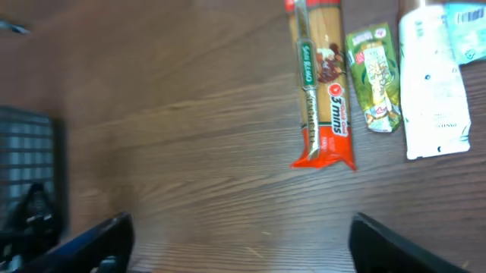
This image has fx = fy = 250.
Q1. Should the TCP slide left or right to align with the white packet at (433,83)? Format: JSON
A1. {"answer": "right"}

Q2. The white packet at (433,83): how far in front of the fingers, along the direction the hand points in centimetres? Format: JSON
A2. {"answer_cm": 23.0}

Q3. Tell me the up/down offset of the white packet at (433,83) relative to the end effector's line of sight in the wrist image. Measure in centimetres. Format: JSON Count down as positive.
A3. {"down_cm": -0.5}

